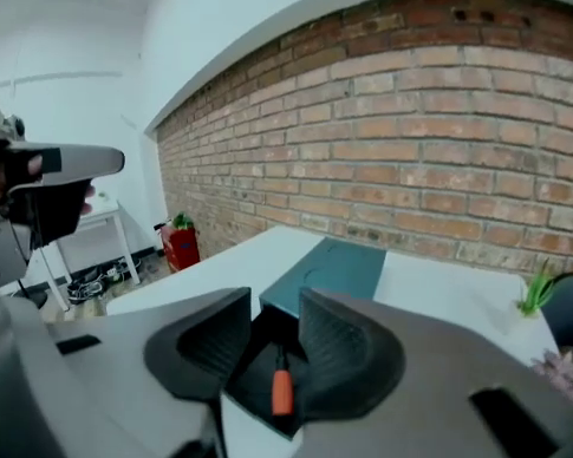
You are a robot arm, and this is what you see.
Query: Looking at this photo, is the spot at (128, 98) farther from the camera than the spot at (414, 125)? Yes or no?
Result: yes
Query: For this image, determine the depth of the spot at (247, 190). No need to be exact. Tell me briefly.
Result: Approximately 770 millimetres.
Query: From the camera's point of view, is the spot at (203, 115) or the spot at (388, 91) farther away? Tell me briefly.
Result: I'd go with the spot at (203, 115).
